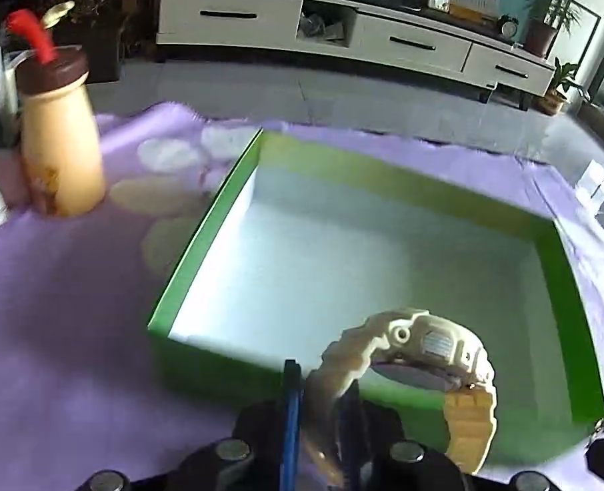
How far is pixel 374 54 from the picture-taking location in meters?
1.736

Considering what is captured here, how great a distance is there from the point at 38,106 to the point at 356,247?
29.0cm

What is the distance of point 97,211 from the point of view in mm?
338

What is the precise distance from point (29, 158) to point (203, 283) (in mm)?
189

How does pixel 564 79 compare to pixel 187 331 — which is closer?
pixel 187 331

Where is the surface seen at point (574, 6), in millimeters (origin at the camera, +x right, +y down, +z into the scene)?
(1629, -1493, 1768)

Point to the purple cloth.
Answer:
[3, 351]

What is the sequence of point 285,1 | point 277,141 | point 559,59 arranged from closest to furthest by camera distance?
point 277,141, point 285,1, point 559,59

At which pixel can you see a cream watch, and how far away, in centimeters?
[421,361], 11.4 centimeters

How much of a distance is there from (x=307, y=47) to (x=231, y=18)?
14.26 inches

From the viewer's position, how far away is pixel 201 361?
0.198 m

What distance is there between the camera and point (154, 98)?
1.415 meters

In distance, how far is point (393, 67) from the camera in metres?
1.870

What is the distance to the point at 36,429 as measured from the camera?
19.7 cm

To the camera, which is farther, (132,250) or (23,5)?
(23,5)

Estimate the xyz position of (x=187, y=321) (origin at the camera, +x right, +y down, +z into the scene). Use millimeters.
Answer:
(-76, 49, 258)

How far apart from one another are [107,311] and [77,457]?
10.9cm

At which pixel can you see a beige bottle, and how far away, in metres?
(57, 144), 0.280 metres

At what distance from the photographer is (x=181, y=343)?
191mm

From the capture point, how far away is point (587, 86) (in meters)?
2.208

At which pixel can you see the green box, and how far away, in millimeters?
(577,332), 247 millimeters
